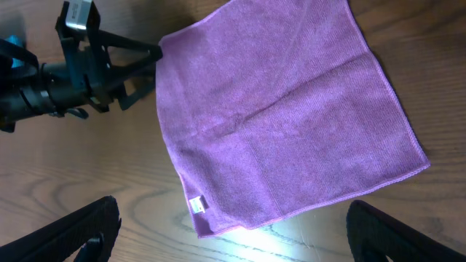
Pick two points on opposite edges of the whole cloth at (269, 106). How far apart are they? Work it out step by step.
Real size ≈ 29.3 cm
Opposite edges: (165, 143), (381, 68)
Size in the image = √((381 - 165)² + (143 - 68)²) = 229 px
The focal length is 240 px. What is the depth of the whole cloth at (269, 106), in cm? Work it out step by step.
Depth = focal length · real size / size in the image = 240 · 29.3 / 229 = 30.7 cm
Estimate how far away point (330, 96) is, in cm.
26.9
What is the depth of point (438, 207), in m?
0.231
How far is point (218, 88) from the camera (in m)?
0.325
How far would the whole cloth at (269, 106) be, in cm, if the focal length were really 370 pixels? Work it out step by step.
Depth = focal length · real size / size in the image = 370 · 29.3 / 229 = 47.3 cm
